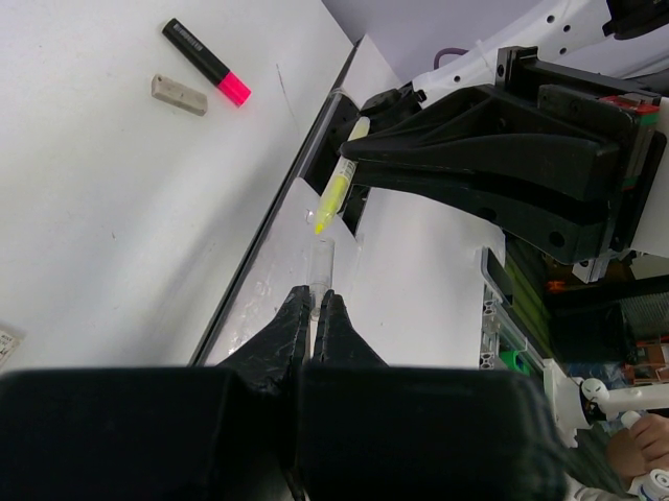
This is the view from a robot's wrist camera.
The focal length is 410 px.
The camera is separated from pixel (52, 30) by 34 cm.
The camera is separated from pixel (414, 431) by 3 cm.
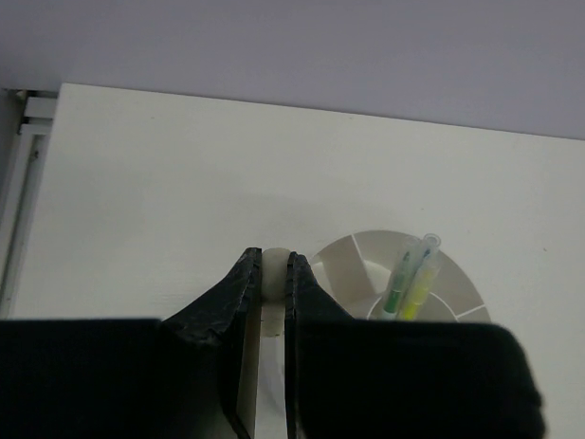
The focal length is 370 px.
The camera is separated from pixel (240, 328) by 8 cm.
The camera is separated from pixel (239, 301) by 9 cm.
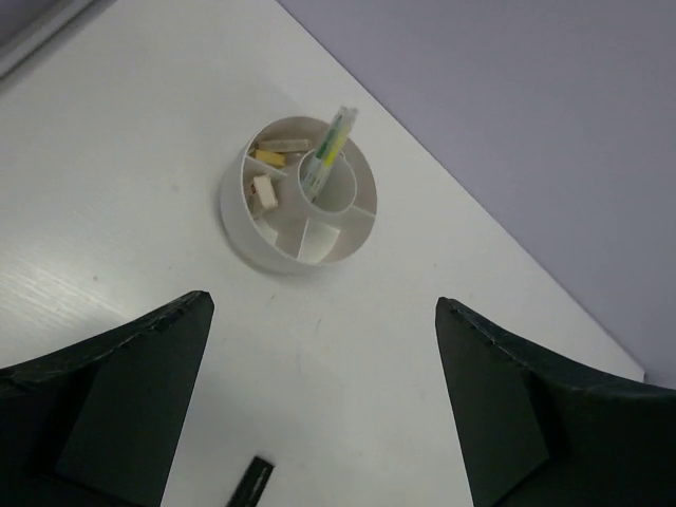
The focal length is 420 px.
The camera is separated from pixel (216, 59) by 47 cm.
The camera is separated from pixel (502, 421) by 9 cm.
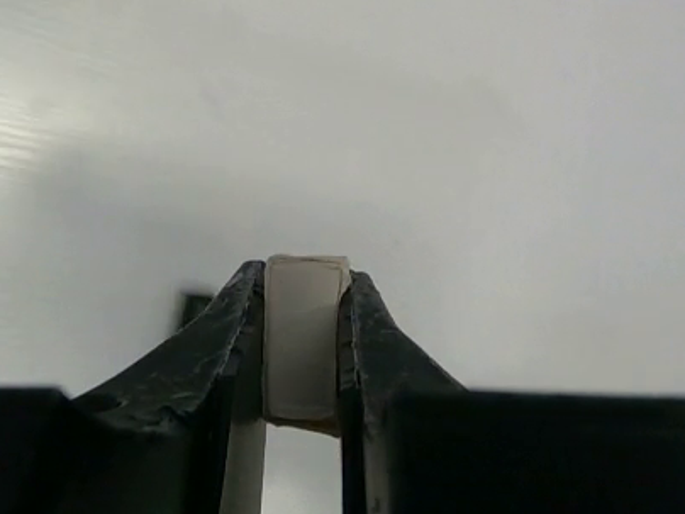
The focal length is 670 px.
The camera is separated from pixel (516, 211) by 45 cm.
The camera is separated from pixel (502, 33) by 43 cm.
